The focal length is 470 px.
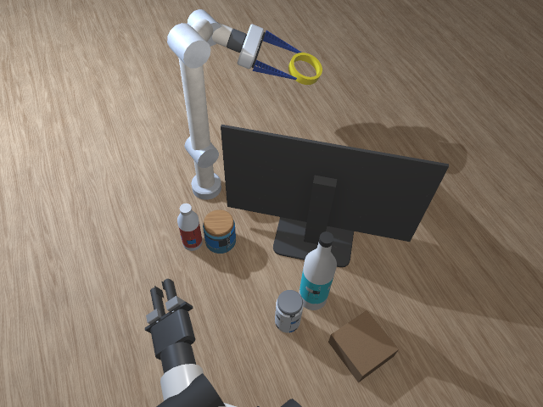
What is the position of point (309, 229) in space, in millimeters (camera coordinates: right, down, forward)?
(103, 71, 1282)

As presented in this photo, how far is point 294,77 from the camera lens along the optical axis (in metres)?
1.282

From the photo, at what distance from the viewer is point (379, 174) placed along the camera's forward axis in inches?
42.73

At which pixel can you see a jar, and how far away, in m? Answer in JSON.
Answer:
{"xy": [288, 311], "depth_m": 1.092}

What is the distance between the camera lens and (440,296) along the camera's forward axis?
1.262m

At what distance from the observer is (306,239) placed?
52.22 inches

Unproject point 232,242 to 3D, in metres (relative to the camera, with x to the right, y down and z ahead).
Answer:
(-0.107, 0.107, 1.302)

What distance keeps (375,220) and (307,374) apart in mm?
424

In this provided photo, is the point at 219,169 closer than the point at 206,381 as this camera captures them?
No

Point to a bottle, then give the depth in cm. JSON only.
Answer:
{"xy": [189, 228], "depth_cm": 123.0}

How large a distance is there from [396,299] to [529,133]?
843mm

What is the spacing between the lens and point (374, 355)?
1107mm

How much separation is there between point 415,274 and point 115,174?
0.950m

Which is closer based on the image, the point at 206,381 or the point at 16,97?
the point at 206,381

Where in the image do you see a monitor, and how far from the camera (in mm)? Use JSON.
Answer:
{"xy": [326, 189], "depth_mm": 1129}

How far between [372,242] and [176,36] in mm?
768

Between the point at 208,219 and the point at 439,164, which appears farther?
the point at 208,219

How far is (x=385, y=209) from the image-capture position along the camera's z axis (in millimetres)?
1186

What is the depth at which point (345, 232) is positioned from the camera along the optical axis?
1360mm

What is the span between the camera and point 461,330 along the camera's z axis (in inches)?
47.55
